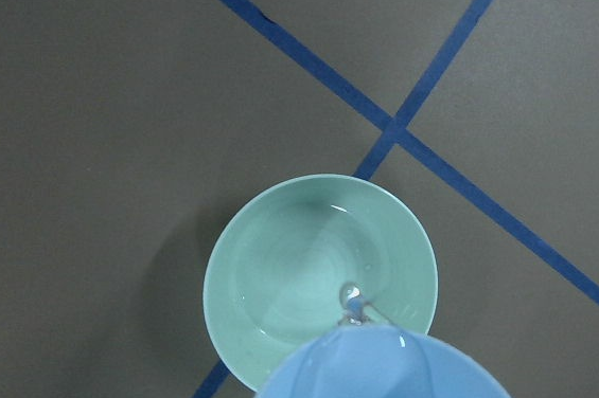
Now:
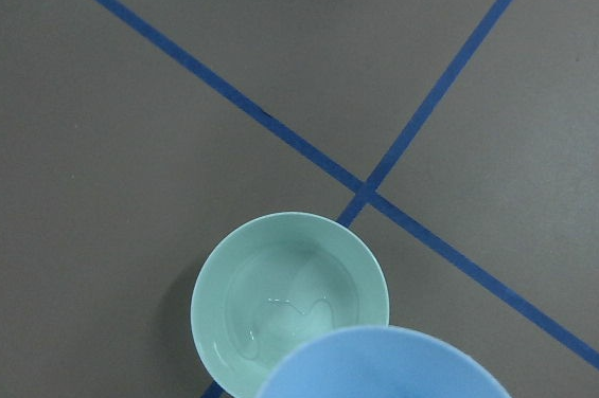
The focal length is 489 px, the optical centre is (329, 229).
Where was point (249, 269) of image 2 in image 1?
[259, 231]
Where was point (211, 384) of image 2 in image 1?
[220, 362]
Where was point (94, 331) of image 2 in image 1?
[67, 312]
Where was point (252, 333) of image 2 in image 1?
[265, 304]
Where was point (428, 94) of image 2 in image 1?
out of view
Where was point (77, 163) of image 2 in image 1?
[5, 87]
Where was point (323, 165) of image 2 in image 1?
[344, 94]
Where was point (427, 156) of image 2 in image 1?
[467, 83]
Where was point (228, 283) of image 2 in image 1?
[236, 250]
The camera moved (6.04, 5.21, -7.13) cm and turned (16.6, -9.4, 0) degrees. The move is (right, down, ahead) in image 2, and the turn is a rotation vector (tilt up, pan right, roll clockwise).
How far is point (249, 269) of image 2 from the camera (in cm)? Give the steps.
Same point in image 1: (259, 231)
Lens distortion: small
With the camera's turn undone = (259, 231) rotated by (-16.6, 9.4, 0) degrees = (339, 377)
Shift in y = 377 - 269 = 108 px
Pixels from centre = 377 - 229 = 148 px
Depth = (focal length · move down - pixels from centre · move ahead) / shift = (489 · 5.21 - 148 · (-7.13)) / 108 = (2547.69 - (-1055.24)) / 108 = 3602.93 / 108 = 33.4 cm
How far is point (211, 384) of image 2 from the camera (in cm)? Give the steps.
Same point in image 1: (220, 362)
Lens distortion: small
With the camera's turn undone = (220, 362) rotated by (-16.6, 9.4, 0) degrees = (294, 527)
Shift in y = 527 - 384 = 143 px
Pixels from centre = 527 - 229 = 298 px
Depth = (focal length · move down - pixels from centre · move ahead) / shift = (489 · 5.21 - 298 · (-7.13)) / 143 = (2547.69 - (-2124.74)) / 143 = 4672.43 / 143 = 32.7 cm
